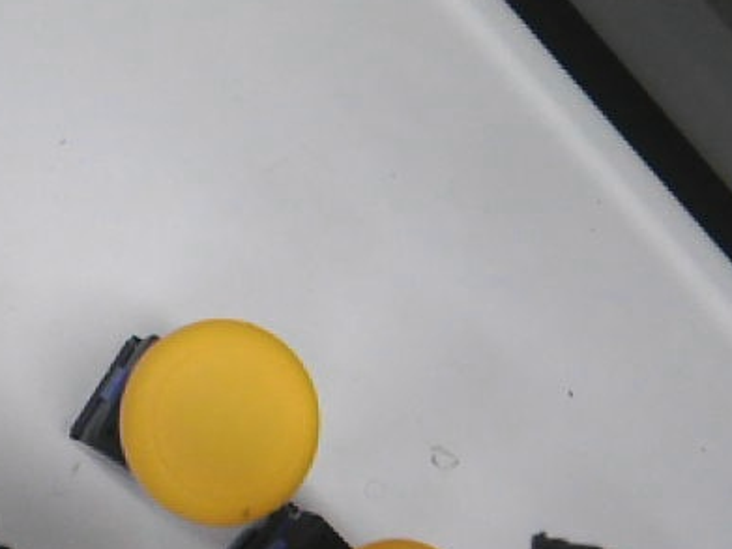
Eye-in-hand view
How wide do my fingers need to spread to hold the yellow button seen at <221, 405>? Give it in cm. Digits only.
3.8
